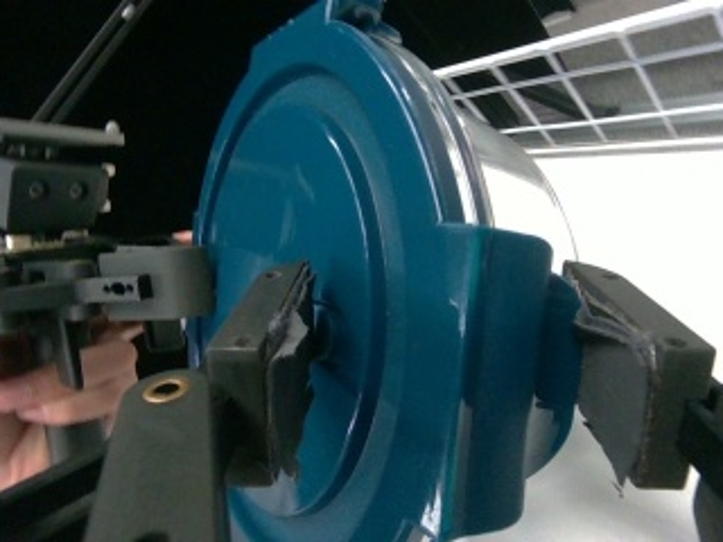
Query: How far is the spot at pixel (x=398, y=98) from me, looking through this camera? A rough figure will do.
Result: 0.09 m, roughly.
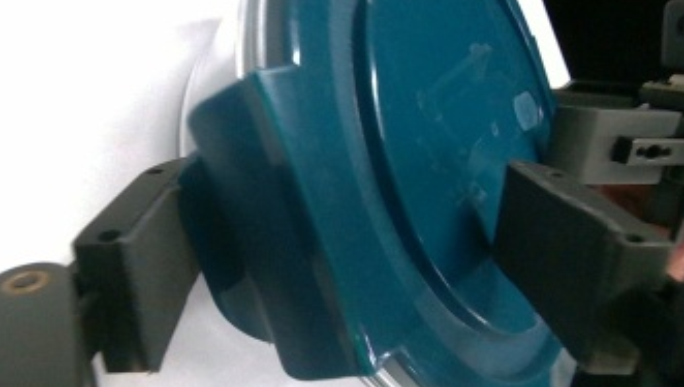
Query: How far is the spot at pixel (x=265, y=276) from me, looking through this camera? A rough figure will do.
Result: 0.07 m, roughly.
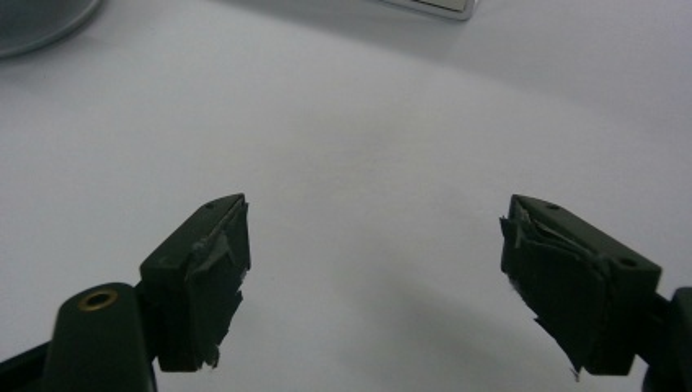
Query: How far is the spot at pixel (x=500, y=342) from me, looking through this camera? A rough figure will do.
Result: 0.13 m, roughly.
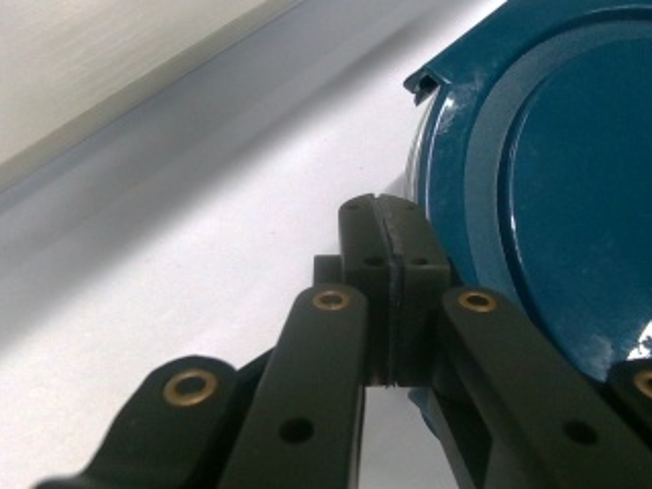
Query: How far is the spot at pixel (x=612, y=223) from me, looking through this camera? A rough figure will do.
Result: 0.10 m, roughly.
